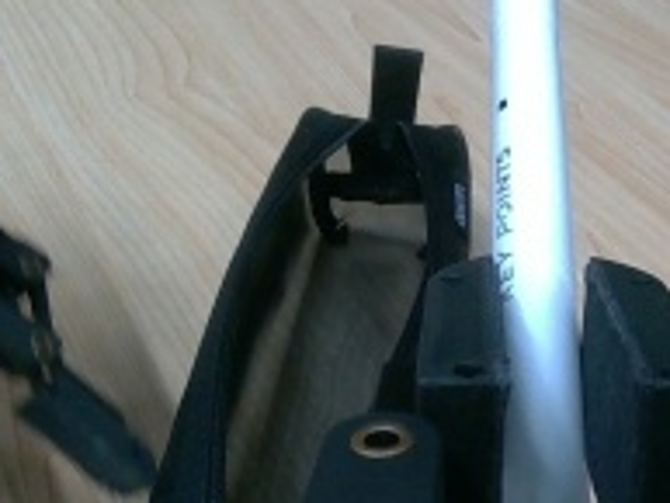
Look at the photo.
please estimate depth for the black pencil case at (321, 310)
(A) 29.2 cm (B) 13.1 cm (C) 19.6 cm
=> (A) 29.2 cm
please estimate depth for point (560, 230)
(A) 35.4 cm (B) 19.2 cm (C) 10.4 cm
=> (C) 10.4 cm
please estimate depth for the white pen at (532, 137)
(A) 4.8 cm (B) 11.4 cm (C) 7.4 cm
=> (B) 11.4 cm
please estimate depth for point (612, 57)
(A) 83.3 cm (B) 21.6 cm (C) 42.4 cm
=> (C) 42.4 cm
please estimate depth for point (39, 5)
(A) 29.5 cm (B) 46.2 cm
=> (B) 46.2 cm
please estimate depth for point (98, 348)
(A) 71.2 cm (B) 29.2 cm (C) 18.7 cm (D) 45.6 cm
=> (B) 29.2 cm
